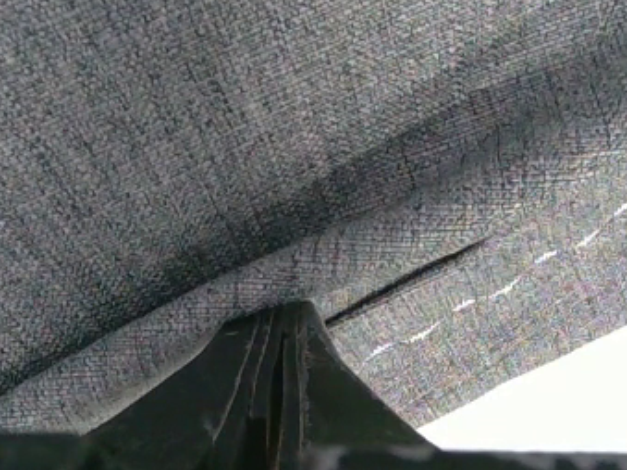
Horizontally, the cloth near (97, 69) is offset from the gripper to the left.
